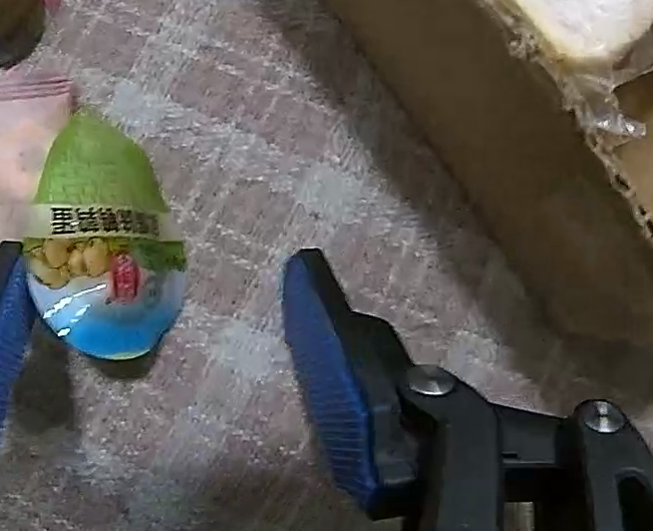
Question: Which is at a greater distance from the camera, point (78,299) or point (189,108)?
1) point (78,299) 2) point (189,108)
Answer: 2)

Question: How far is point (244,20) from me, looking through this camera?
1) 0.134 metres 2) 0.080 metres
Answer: 1)

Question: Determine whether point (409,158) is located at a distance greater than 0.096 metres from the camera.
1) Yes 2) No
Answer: 1)

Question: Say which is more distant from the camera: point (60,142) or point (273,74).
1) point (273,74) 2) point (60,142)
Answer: 1)

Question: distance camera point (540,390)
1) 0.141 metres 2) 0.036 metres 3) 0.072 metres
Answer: 1)

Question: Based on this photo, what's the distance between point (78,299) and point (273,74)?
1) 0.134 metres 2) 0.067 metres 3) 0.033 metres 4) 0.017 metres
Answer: 2)

